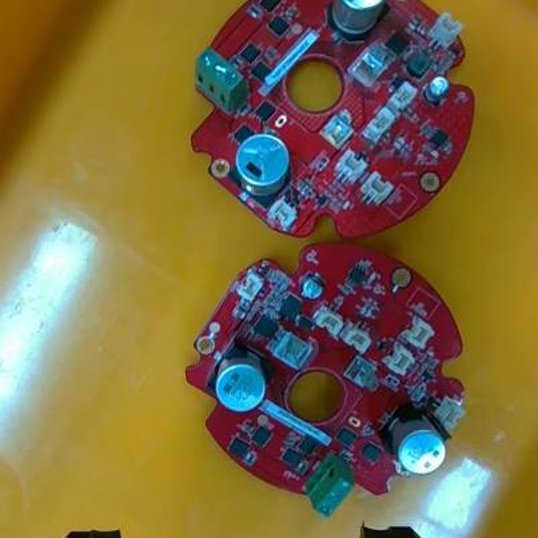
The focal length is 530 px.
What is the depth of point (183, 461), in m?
0.187
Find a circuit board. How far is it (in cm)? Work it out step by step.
Location: (385, 335)
Edge pixels: (261, 478), (403, 265)
Span in pixels = sqrt((403 - 261)^2 + (478 - 265)^2) = 256 px
Physical span ≈ 8.9 cm
Depth = focal length * physical span / span in pixels = 530 * 8.9 / 256 = 18.4 cm
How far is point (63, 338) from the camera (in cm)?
18.1
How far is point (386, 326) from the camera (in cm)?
17.6
